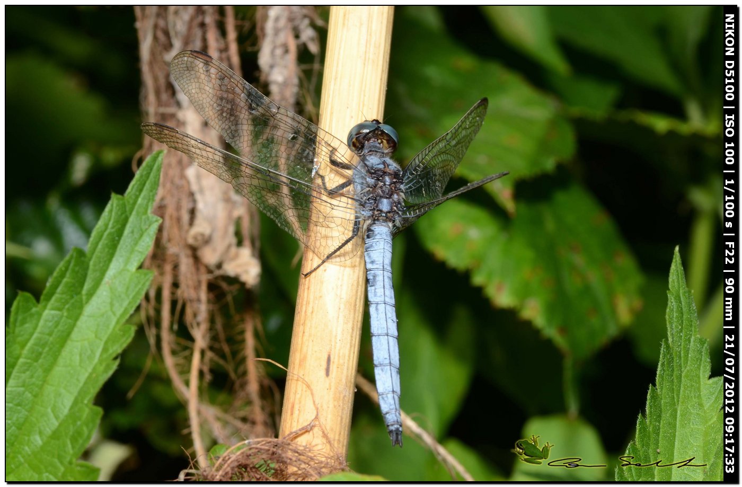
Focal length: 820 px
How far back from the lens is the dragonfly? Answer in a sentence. That's 4.7 inches.
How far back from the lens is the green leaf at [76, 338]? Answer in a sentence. That's 4.3 inches.
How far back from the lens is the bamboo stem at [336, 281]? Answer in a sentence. That's 3.9 inches.
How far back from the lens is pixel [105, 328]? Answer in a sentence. That's 4.3 inches.
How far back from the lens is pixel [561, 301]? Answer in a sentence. That's 6.3 inches.
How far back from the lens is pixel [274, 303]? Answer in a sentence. That's 6.6 inches.
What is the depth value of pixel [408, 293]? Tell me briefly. Close to 6.6 inches.
